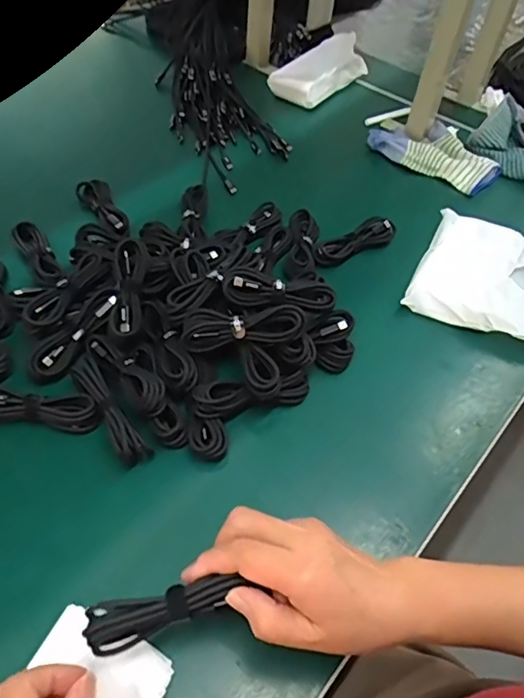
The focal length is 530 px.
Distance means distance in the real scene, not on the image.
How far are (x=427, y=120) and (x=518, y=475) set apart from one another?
1.00 metres

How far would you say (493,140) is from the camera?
786 millimetres

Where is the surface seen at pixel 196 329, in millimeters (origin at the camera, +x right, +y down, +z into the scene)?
(-59, -18, 475)

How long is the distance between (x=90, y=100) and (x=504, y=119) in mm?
643

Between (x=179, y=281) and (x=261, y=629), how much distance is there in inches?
12.96

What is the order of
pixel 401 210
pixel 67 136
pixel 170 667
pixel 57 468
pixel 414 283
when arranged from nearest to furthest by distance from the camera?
pixel 170 667
pixel 57 468
pixel 414 283
pixel 401 210
pixel 67 136

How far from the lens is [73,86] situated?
0.89 metres

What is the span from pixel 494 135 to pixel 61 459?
29.30 inches

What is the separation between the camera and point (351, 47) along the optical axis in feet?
2.88

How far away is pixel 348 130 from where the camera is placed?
31.97 inches

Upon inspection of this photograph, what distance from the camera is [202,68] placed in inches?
33.12

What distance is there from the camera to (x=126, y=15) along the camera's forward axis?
1018 millimetres

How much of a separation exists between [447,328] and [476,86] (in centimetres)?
59.0

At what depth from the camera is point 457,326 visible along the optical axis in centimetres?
56.3

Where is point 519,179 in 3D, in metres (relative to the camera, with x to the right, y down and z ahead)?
(0.366, -0.242, 0.755)

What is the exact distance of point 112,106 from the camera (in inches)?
32.52

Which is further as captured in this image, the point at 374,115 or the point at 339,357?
the point at 374,115

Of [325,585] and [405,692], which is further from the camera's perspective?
[405,692]

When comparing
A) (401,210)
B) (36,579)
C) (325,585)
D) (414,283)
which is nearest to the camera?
(325,585)

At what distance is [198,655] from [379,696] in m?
0.15

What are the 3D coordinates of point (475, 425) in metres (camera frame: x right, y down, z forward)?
(0.195, 0.070, 0.485)

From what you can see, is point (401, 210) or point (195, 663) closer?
point (195, 663)

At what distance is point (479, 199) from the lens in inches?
28.40
